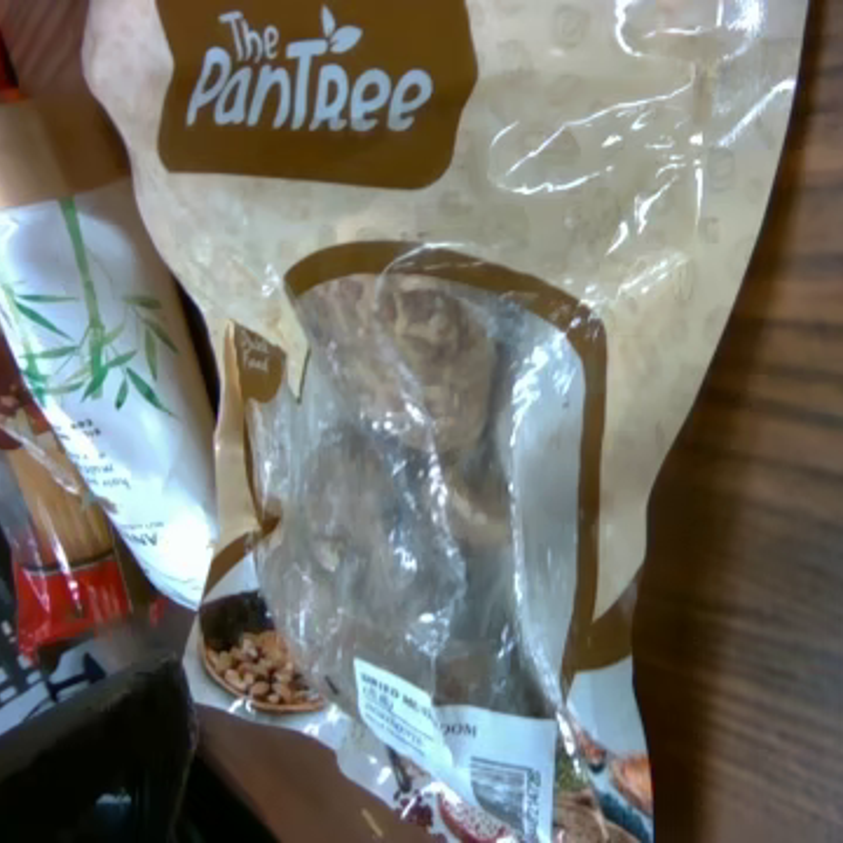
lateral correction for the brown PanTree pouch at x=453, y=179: left
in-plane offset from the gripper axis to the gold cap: left by 0.137 metres; up by 0.053 metres
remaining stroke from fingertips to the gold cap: 0.139 metres
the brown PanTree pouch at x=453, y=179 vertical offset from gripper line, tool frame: up by 0.057 metres
